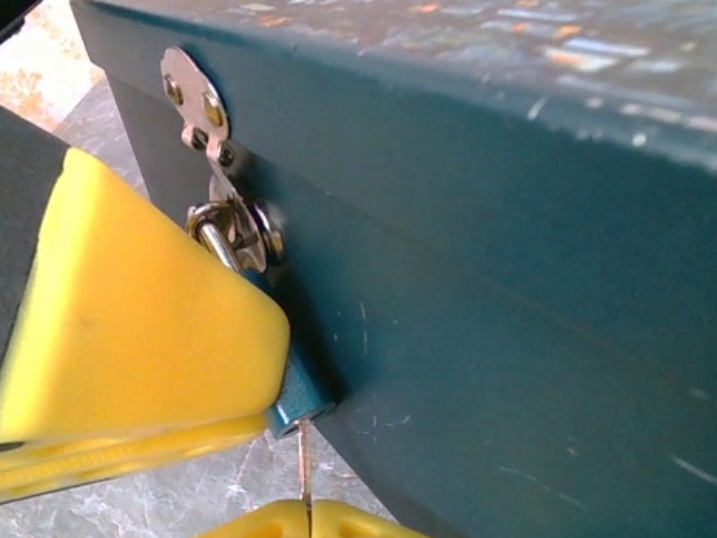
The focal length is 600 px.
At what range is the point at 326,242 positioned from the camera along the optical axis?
0.073 m

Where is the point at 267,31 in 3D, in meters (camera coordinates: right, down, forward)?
(-0.009, -0.024, 0.062)

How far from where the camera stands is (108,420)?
0.212 ft

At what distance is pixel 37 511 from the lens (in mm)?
260

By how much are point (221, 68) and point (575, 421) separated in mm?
55

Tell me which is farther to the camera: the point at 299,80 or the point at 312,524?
the point at 312,524

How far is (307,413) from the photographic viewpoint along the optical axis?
0.085m

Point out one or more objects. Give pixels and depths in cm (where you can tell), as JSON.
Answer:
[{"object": "padlock", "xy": [304, 389], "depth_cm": 8.6}, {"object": "key", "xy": [304, 464]}]

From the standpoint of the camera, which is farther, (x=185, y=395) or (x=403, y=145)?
(x=185, y=395)

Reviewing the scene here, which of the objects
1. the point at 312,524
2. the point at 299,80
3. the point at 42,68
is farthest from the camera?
the point at 42,68

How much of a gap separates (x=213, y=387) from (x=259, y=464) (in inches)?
5.92

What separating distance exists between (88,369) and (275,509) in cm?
3.5

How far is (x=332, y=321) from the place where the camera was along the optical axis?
0.081 m

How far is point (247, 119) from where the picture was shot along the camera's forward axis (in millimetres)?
72

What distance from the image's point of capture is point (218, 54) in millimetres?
71

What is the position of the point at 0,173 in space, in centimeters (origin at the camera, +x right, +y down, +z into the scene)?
(-4.1, -1.1, 6.7)

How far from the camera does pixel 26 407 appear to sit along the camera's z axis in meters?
0.059

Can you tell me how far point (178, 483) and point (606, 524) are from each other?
0.682 feet
